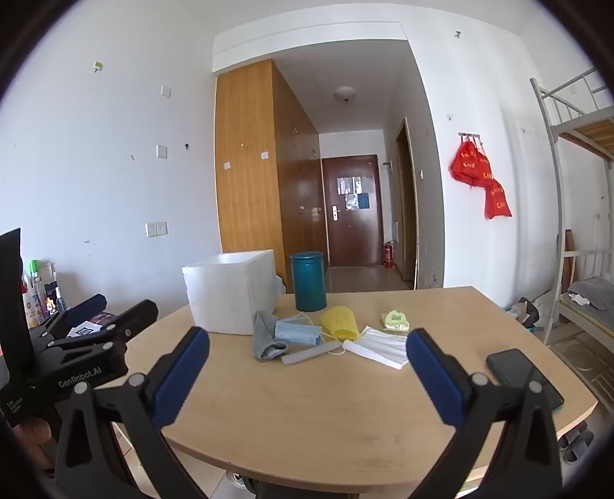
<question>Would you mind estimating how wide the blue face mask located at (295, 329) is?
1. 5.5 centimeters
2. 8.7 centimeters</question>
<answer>2.</answer>
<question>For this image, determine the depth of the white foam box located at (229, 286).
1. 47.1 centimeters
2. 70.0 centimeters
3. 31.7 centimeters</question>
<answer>1.</answer>
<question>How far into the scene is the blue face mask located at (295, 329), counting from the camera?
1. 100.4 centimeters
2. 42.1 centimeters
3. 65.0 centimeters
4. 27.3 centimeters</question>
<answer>2.</answer>
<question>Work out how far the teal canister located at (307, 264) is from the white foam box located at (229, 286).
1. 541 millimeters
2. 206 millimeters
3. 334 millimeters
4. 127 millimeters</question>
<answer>2.</answer>
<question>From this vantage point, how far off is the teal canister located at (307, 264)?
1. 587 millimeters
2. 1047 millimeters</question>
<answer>1.</answer>
